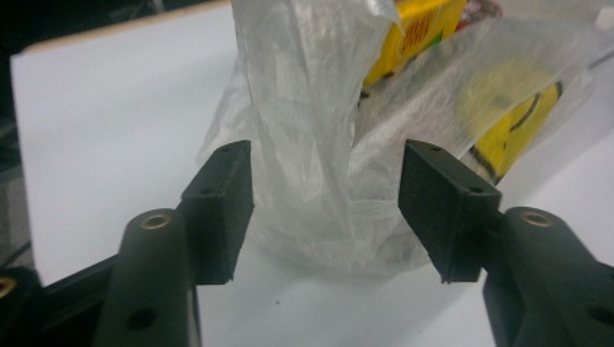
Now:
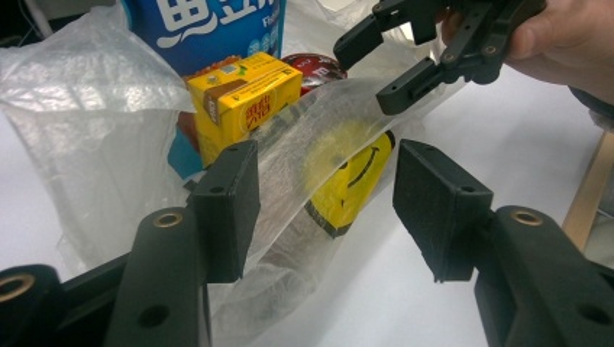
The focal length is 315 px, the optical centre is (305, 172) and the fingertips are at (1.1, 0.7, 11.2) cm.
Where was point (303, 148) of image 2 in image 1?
[468, 84]
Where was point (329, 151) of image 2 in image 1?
[496, 91]
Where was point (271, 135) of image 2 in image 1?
[428, 68]
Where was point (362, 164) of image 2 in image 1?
[523, 110]
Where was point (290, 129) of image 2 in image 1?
[451, 63]
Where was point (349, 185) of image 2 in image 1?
[511, 130]
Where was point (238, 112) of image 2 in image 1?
[401, 26]
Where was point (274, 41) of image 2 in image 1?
out of view
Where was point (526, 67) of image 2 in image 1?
out of view
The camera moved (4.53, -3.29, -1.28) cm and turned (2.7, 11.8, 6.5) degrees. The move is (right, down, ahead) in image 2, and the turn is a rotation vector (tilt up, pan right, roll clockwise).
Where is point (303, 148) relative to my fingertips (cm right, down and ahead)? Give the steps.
Match in image 1: (468, 84)
Lens distortion: small
Corrected for the turn = (468, 84) rotated by (-2.7, -11.8, -6.5) degrees = (382, 93)
Disparity in x = 382 - 303 = 79 px
Pixels from centre = 382 - 305 = 77 px
Depth = (focal length * move right - pixels from centre * move ahead) / disparity = (315 * 4.53 - 77 * (-1.28)) / 79 = (1426.95 - (-98.56)) / 79 = 1525.51 / 79 = 19.3 cm
Right of the camera = (x - centre x) * depth / focal length = (303 - 305) * 19.3 / 315 = -0.1 cm
Down from the camera = (y - centre y) * depth / focal length = (148 - 172) * 19.3 / 315 = -1.5 cm
Offset = (right, down, depth) - fingertips = (-0.1, -1.5, 19.3) - (1.1, 0.7, 11.2) = (-1.2, -2.2, 8.1) cm
Between the fingers? no
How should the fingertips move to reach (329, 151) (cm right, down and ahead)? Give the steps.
Match in image 1: (496, 91)
Lens distortion: small
Corrected for the turn = (496, 91) rotated by (-2.7, -11.8, -6.5) degrees = (406, 98)
Disparity in x = 406 - 329 = 77 px
Pixels from centre = 406 - 305 = 101 px
Depth = (focal length * move right - pixels from centre * move ahead) / disparity = (315 * 4.53 - 101 * (-1.28)) / 77 = (1426.95 - (-129.28)) / 77 = 1556.23 / 77 = 20.2 cm
Right of the camera = (x - centre x) * depth / focal length = (329 - 305) * 20.2 / 315 = 1.5 cm
Down from the camera = (y - centre y) * depth / focal length = (151 - 172) * 20.2 / 315 = -1.3 cm
Offset = (right, down, depth) - fingertips = (1.5, -1.3, 20.2) - (1.1, 0.7, 11.2) = (0.4, -2.0, 9.0) cm
Between the fingers? no
